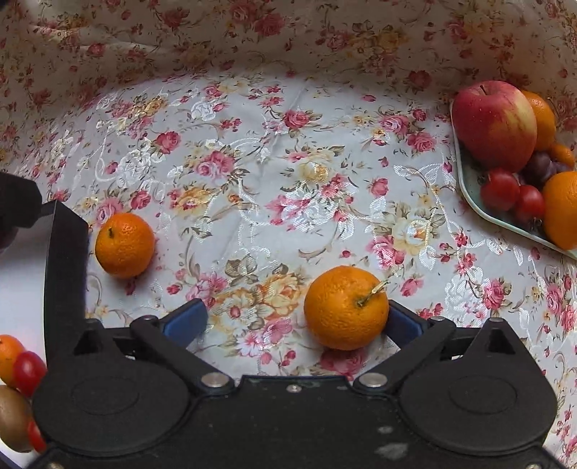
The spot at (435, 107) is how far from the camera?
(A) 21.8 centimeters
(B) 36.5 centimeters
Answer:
(A)
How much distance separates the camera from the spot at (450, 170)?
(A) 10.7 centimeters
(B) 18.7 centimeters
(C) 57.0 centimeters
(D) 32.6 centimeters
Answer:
(B)
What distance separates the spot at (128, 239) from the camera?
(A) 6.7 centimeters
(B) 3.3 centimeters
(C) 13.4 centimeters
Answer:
(C)
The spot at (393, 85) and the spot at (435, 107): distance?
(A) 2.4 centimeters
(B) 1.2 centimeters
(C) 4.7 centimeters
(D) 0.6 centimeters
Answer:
(C)
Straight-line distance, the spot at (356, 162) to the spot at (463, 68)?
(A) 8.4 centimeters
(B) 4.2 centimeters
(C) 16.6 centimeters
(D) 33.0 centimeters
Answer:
(C)
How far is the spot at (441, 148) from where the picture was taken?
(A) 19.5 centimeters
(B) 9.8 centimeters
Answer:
(A)
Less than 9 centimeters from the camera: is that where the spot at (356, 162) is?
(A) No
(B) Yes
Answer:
(A)
